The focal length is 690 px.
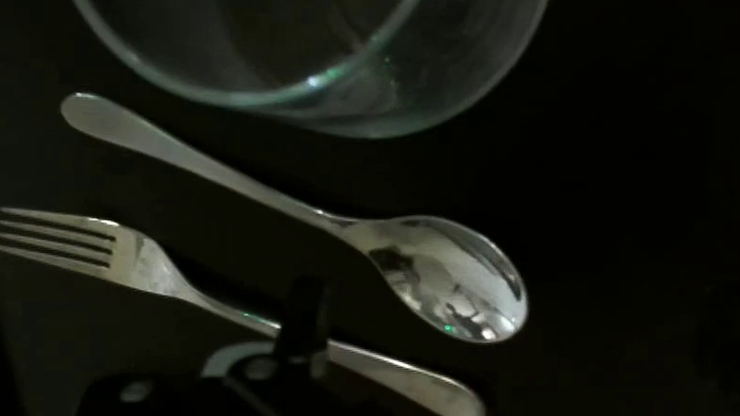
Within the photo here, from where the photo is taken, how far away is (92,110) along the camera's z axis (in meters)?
0.246

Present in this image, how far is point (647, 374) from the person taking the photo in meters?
0.209

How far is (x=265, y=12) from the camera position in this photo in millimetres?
180

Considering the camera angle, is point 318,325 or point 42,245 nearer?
point 318,325

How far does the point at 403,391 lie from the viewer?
0.231 meters

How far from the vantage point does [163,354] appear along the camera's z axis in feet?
0.848

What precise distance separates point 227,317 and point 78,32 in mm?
111

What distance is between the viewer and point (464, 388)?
22.3cm

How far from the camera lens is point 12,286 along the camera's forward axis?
273mm

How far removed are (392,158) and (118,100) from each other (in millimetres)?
99

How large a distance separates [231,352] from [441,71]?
0.148 metres

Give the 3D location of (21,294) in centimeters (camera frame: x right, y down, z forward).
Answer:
(-13.6, 3.4, 27.2)

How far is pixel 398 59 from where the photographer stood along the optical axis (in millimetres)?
118

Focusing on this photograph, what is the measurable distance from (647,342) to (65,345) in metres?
0.213

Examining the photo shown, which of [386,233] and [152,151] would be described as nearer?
[386,233]

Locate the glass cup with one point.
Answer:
(378, 90)

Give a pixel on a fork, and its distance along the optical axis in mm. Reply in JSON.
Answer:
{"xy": [396, 373], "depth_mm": 230}

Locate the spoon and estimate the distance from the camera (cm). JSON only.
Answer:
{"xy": [445, 280], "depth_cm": 21.1}

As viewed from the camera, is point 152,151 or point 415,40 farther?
point 152,151

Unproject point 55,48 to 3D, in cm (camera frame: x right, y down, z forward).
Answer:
(-11.0, -5.6, 24.6)
